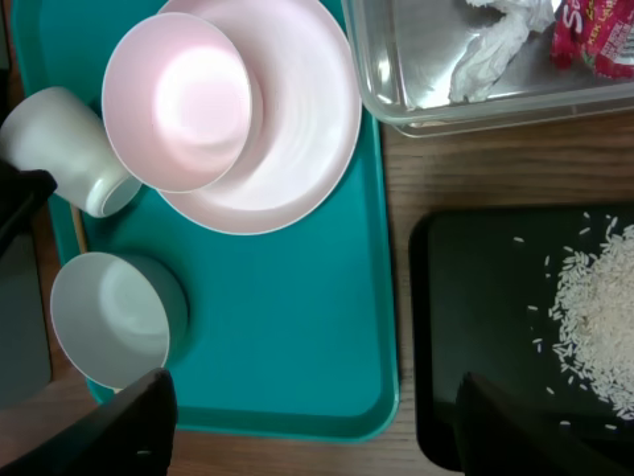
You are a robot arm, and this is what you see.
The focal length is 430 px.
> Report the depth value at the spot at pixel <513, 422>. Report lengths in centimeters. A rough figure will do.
about 7 centimeters
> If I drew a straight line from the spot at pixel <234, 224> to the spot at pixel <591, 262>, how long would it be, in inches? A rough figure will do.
about 10 inches
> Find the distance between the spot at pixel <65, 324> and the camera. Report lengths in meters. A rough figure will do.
about 0.37 meters
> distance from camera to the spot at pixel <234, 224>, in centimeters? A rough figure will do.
about 33 centimeters
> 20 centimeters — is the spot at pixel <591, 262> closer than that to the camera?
no
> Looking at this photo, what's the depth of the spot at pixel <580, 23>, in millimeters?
about 229 millimeters
